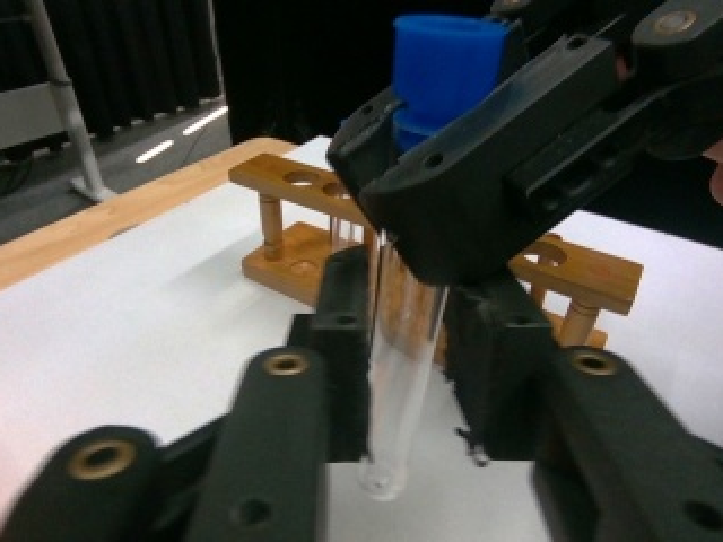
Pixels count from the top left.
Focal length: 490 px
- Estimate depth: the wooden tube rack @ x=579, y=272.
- about 234 millimeters
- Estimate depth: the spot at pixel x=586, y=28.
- about 109 millimeters
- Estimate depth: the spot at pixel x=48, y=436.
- about 251 millimeters
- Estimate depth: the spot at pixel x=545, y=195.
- about 77 millimeters
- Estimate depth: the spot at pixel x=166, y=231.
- about 411 millimeters
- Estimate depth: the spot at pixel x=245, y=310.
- about 333 millimeters
